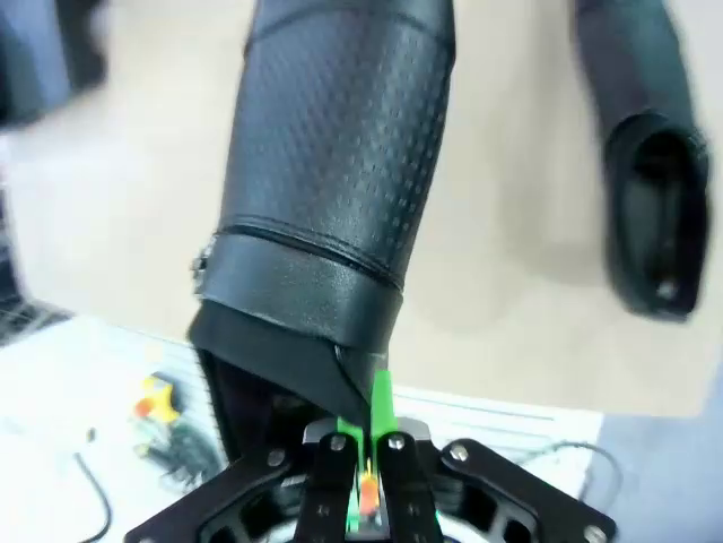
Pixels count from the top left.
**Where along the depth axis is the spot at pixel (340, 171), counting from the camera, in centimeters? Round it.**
11cm

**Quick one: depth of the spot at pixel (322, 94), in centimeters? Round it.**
11cm

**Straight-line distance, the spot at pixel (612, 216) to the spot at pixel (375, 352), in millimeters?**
182mm

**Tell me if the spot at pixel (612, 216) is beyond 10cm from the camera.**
Yep

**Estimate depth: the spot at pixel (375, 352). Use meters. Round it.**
0.12m

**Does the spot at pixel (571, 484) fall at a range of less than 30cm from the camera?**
Nope

